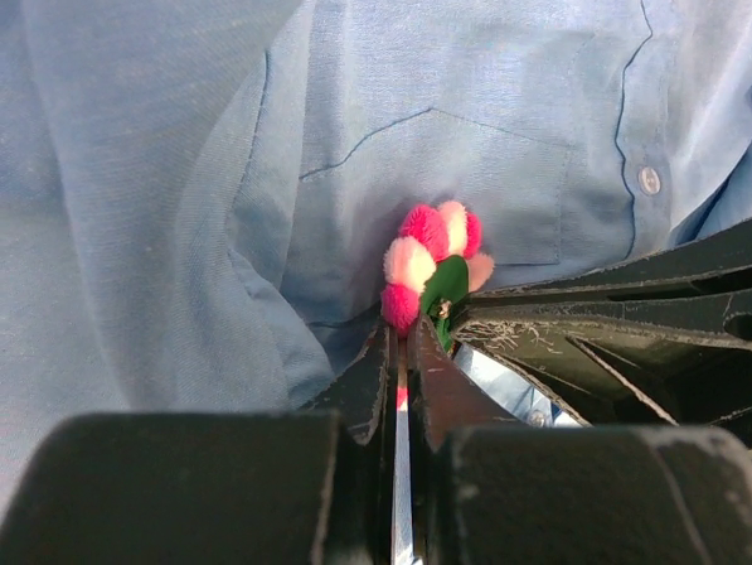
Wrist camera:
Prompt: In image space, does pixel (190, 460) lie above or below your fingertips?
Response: below

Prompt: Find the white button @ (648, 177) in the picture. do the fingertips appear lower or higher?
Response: lower

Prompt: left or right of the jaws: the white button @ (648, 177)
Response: right

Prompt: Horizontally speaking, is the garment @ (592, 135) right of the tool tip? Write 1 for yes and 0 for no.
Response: 1

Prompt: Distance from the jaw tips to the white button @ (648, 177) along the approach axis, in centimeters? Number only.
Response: 8.7

